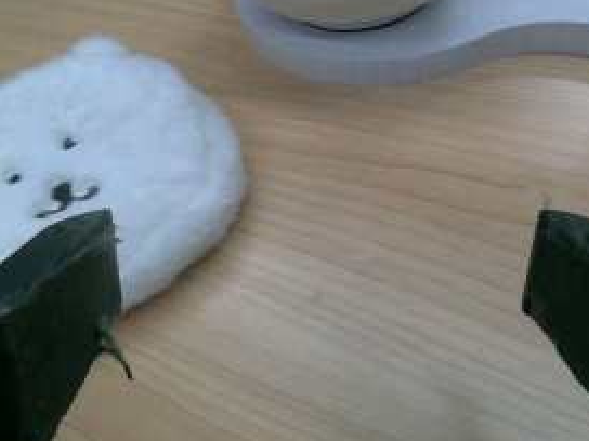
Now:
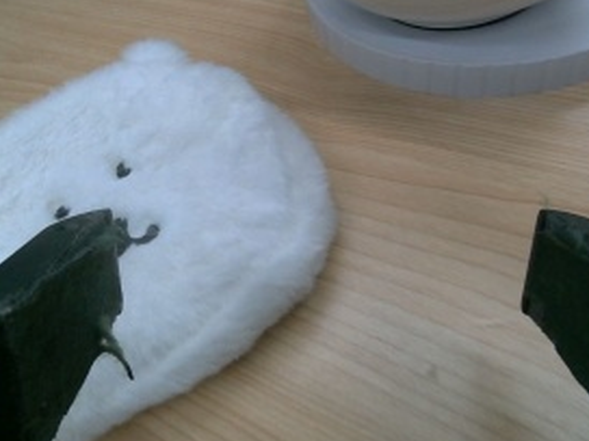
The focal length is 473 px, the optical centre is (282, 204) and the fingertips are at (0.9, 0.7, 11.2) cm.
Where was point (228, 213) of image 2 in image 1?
[154, 173]
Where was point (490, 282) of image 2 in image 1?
[367, 227]
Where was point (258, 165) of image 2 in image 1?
[181, 135]
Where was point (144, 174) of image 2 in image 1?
[86, 145]
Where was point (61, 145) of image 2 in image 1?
[16, 124]
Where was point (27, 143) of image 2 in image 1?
out of view
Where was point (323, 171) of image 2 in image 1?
[236, 142]
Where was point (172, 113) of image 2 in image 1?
[111, 95]
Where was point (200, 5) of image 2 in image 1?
[146, 10]
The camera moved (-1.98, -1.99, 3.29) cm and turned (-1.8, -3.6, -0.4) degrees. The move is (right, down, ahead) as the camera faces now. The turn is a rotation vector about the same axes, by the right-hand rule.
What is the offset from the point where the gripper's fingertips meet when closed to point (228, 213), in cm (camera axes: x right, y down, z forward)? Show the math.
Match in image 1: (154, 173)
Lens distortion: small
Without the rotation = (154, 173) rotated by (1.8, 3.6, 0.4) degrees = (185, 158)
Disparity in y = 158 - 213 = -55 px
Pixels from centre = 158 - 204 = -46 px
Depth = (focal length * move down - pixels from centre * move ahead) / disparity = (473 * (-1.99) - (-46) * 3.29) / (-55) = (-941.27 - (-151.34)) / (-55) = -789.93 / (-55) = 14.4 cm
Right of the camera = (x - centre x) * depth / focal length = (228 - 282) * 14.4 / 473 = -1.6 cm
Down from the camera = (y - centre y) * depth / focal length = (213 - 204) * 14.4 / 473 = 0.3 cm
From the fingertips = (right, down, depth) - fingertips = (-1.6, 0.3, 14.4) - (0.9, 0.7, 11.2) = (-2.5, -0.4, 3.2) cm
If I closed now, would that point be between the fingertips? no
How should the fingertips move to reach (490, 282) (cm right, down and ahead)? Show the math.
Match in image 1: (367, 227)
Lens distortion: small
Without the rotation = (367, 227) rotated by (1.8, 3.6, 0.4) degrees = (398, 213)
Disparity in x = 398 - 490 = -92 px
Pixels from centre = 398 - 282 = 116 px
Depth = (focal length * move right - pixels from centre * move ahead) / disparity = (473 * (-1.98) - 116 * 3.29) / (-92) = (-936.54 - 381.64) / (-92) = -1318.18 / (-92) = 14.3 cm
Right of the camera = (x - centre x) * depth / focal length = (490 - 282) * 14.3 / 473 = 6.3 cm
Down from the camera = (y - centre y) * depth / focal length = (282 - 204) * 14.3 / 473 = 2.4 cm
From the fingertips = (right, down, depth) - fingertips = (6.3, 2.4, 14.3) - (0.9, 0.7, 11.2) = (5.4, 1.7, 3.1) cm
If I closed now, would that point be between the fingertips? no
